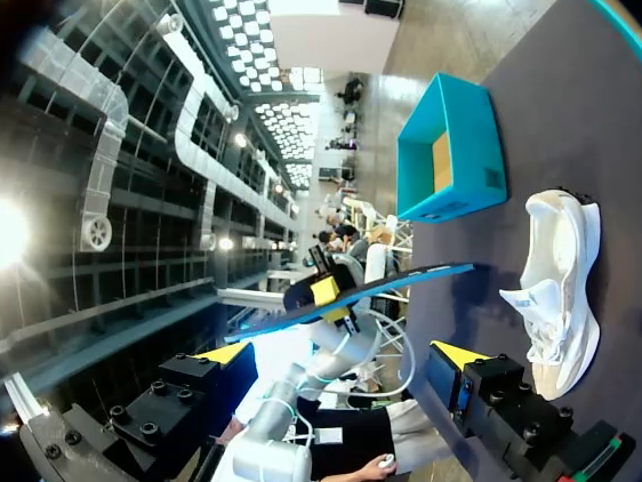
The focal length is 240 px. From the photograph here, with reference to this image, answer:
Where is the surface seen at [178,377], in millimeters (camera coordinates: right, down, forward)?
(-51, 46, 63)

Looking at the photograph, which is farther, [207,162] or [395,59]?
[207,162]

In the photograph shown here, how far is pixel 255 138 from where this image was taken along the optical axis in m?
7.916

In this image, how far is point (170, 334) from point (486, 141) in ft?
21.606

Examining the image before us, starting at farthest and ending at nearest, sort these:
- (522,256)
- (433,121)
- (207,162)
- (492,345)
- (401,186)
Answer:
1. (207,162)
2. (401,186)
3. (433,121)
4. (492,345)
5. (522,256)

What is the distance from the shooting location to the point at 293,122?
299.62 inches

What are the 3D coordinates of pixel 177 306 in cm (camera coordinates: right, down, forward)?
(-374.4, 160.2, 526.0)

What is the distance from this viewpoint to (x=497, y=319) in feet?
1.232

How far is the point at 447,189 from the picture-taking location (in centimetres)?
40.2

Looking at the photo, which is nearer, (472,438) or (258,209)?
(472,438)

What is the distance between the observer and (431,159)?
0.750 metres

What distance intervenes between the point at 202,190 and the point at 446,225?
21.786 feet

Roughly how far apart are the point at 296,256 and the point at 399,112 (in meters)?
5.823

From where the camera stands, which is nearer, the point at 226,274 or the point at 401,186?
the point at 401,186

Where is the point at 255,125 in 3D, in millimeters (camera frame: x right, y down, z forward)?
(-2436, -4206, 7799)

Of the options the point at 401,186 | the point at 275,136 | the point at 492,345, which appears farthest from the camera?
the point at 275,136

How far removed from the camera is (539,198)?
19.3 cm

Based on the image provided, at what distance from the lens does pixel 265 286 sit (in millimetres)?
7957

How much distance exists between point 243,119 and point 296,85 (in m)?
2.060

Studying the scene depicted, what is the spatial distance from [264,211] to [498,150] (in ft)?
27.436

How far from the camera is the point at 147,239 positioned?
4.400 m

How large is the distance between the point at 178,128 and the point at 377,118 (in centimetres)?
467.2

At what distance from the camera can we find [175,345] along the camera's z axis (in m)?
5.002
